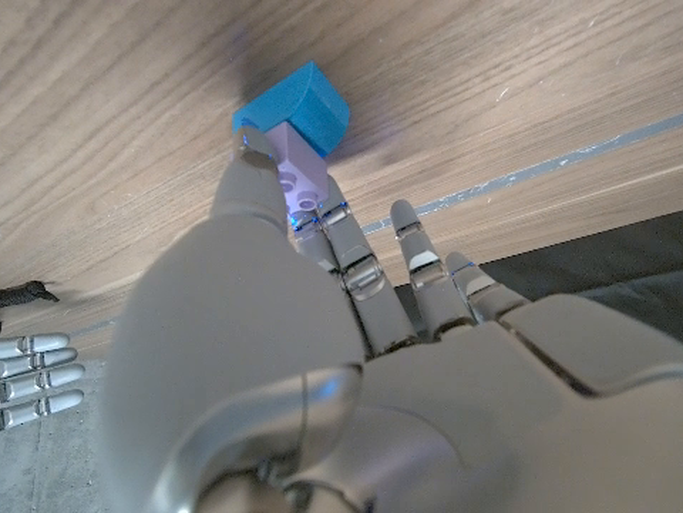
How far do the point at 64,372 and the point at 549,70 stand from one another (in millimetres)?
463

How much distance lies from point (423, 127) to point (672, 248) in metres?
0.435

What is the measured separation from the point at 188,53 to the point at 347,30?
0.063 m

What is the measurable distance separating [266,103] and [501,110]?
0.132 meters

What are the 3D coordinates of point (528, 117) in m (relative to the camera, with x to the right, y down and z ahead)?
(0.114, -0.077, 0.189)

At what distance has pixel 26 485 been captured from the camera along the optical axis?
730mm

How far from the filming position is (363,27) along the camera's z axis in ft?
0.419

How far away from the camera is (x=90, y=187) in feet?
0.643

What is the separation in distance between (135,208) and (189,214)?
0.032 m

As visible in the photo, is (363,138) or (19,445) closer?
(363,138)

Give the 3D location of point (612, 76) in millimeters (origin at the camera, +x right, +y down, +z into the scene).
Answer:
(148, -90, 167)

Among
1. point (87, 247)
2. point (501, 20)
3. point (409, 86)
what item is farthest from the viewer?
point (87, 247)

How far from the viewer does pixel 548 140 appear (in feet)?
0.693

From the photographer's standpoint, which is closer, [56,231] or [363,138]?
[363,138]

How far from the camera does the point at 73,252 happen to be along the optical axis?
0.886ft

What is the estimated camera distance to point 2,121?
14.8cm

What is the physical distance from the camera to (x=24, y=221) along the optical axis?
0.724ft

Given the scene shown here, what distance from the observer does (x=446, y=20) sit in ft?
0.422

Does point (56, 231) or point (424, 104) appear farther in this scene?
point (56, 231)

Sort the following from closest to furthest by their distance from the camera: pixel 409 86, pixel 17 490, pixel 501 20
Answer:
pixel 501 20, pixel 409 86, pixel 17 490

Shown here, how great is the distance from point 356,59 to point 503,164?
149 mm

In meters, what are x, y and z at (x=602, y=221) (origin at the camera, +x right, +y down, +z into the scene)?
(0.333, -0.041, 0.386)

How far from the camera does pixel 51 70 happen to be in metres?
0.130
